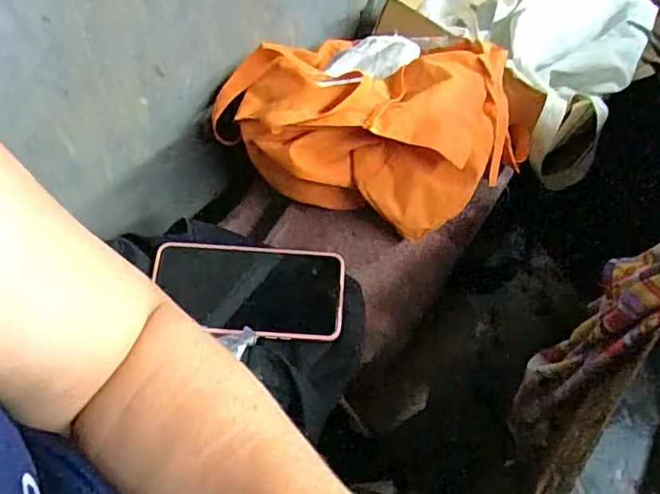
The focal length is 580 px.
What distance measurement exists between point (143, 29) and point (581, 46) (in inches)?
21.22

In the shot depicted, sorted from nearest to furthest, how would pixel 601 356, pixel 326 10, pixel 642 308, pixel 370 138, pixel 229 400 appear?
1. pixel 229 400
2. pixel 642 308
3. pixel 601 356
4. pixel 370 138
5. pixel 326 10

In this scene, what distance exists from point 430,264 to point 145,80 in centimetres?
34.0

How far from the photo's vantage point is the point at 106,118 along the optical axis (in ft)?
1.866

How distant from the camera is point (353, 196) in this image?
0.557 meters

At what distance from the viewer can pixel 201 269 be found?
1.642 feet

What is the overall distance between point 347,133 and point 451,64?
0.123m

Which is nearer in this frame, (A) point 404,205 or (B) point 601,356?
(B) point 601,356

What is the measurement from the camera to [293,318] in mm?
489

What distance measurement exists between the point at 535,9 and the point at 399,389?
1.766 ft

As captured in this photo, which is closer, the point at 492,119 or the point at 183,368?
the point at 183,368

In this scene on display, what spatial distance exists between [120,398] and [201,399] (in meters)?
0.041

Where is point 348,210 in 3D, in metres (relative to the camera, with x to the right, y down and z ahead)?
(0.019, -0.036, 0.582)

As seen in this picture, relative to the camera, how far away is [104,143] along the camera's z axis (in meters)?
0.583

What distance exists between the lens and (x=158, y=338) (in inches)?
11.34

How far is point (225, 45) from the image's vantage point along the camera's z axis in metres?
0.624

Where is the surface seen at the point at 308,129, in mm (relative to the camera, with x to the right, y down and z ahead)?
(-19, -104, 516)

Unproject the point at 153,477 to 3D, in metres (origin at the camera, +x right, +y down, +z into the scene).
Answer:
(-0.077, 0.100, 0.254)

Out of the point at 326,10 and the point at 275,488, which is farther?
the point at 326,10

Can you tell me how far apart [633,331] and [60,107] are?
1.626ft

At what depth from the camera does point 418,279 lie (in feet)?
1.931

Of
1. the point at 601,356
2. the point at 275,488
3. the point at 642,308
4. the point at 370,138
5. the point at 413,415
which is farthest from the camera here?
the point at 413,415

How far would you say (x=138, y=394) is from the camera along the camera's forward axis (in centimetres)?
26.8
